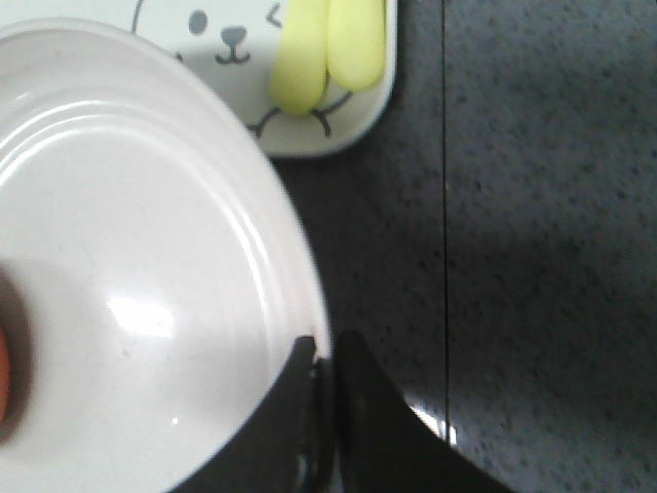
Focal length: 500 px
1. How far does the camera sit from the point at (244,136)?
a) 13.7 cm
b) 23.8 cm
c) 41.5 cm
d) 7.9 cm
a
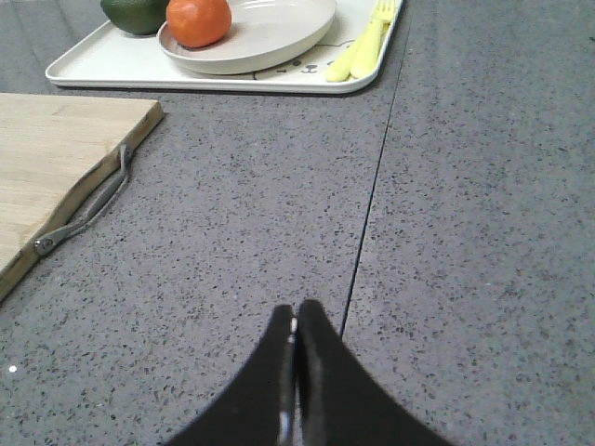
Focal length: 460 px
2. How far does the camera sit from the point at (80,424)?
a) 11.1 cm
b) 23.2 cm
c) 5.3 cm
b
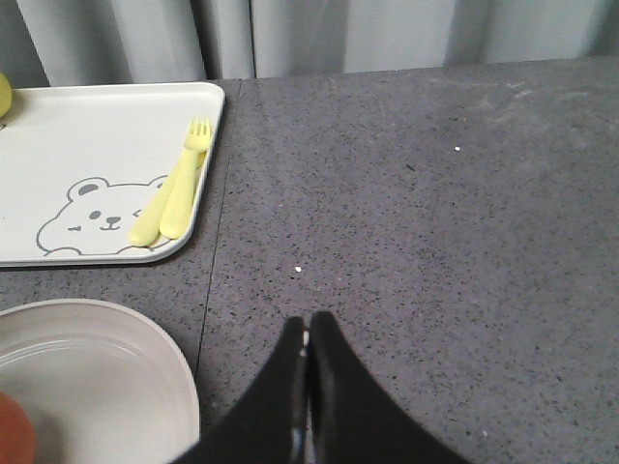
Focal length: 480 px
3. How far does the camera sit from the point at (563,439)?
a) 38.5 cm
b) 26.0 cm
b
